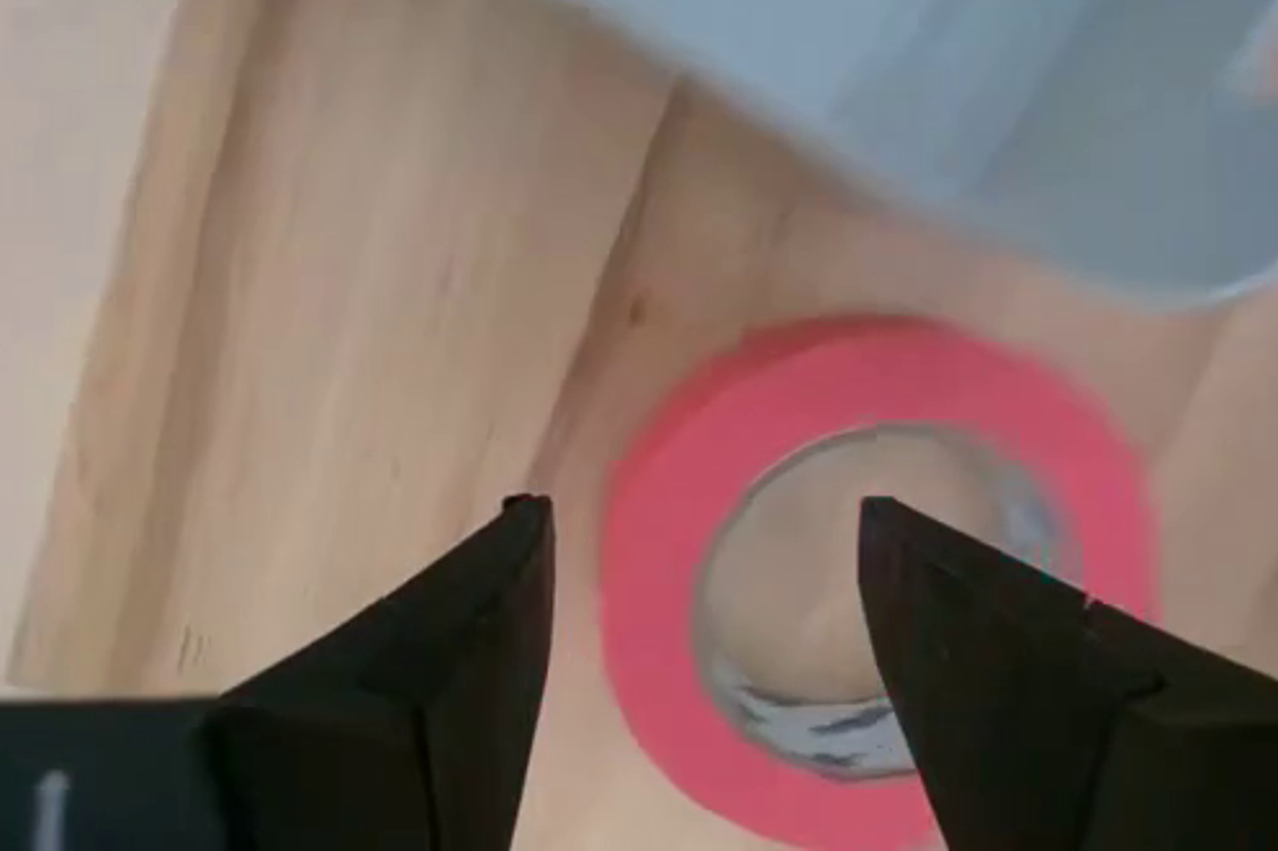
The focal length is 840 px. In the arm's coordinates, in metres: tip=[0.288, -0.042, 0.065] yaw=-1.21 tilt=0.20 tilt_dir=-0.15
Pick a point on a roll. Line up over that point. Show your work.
Roll: pixel (669, 482)
Going straight down, the gripper lands at: (668, 455)
Gap right in the image ≈ 0.000 m
Gap up in the image ≈ -0.005 m
Image right, in the arm's axes = (cos(yaw), sin(yaw)) = (cos(-1.21), sin(-1.21)) = (0.353, -0.936)
Image up, in the arm's axes = (-sin(yaw), cos(yaw)) = (0.936, 0.353)
Move = gap right · image right + gap up · image up = 0.000 · (0.353, -0.936) + (-0.005) · (0.936, 0.353) = (-0.005, -0.002) m
Target = tip + move = (0.288, -0.042) + (-0.005, -0.002) = (0.283, -0.044) m
Length of the move = √((-0.005)² + (-0.002)²) = 0.005 m
Lined up already (within 0.02 m)? 0.005 < 0.02, so yes
